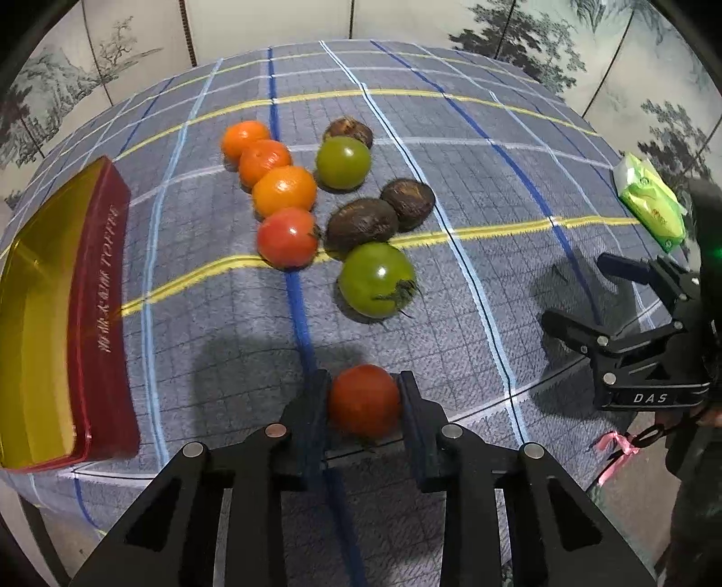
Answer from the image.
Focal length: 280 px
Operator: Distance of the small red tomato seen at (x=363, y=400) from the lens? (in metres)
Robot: 0.098 metres.
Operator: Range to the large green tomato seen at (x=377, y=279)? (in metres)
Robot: 0.119 metres.
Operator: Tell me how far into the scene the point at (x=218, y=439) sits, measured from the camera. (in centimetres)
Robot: 11.0 centimetres.
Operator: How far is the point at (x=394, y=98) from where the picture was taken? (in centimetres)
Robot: 24.7 centimetres.
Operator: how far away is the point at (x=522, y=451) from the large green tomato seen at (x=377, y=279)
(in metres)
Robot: 0.087 metres.
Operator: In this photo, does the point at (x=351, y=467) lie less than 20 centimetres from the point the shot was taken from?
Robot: Yep.
